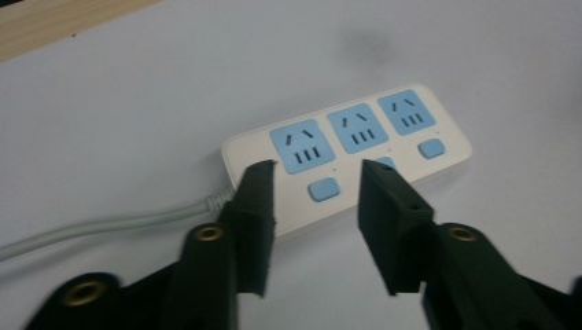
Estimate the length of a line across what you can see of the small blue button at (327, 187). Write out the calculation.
Real size ≈ 1.8 cm
Edges: (310, 195), (337, 184)
Apparent size = √((337 - 310)² + (195 - 184)²) = 29 px
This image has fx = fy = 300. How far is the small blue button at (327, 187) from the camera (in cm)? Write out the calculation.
Depth = focal length · real size / apparent size = 300 · 1.8 / 29 = 18.6 cm
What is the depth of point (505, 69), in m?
0.295
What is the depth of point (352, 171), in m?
0.191
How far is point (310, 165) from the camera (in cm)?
18.8
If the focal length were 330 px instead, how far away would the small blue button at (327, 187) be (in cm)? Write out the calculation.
Depth = focal length · real size / apparent size = 330 · 1.8 / 29 = 20.5 cm
